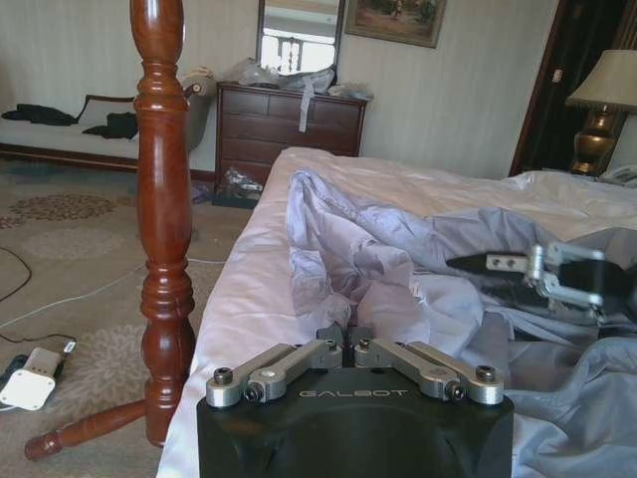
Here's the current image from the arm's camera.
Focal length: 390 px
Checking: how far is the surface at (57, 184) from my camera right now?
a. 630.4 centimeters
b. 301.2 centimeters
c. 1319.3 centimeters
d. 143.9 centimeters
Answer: b.
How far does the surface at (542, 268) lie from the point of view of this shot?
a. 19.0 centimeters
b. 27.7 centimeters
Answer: b.
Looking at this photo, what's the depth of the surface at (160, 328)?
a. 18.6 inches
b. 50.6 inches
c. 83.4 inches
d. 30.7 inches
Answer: d.
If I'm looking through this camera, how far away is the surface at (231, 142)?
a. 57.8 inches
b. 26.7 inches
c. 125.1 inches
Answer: c.
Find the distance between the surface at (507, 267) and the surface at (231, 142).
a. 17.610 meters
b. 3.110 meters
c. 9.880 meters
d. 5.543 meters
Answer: b.
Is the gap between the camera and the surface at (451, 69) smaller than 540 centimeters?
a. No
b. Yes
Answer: b.
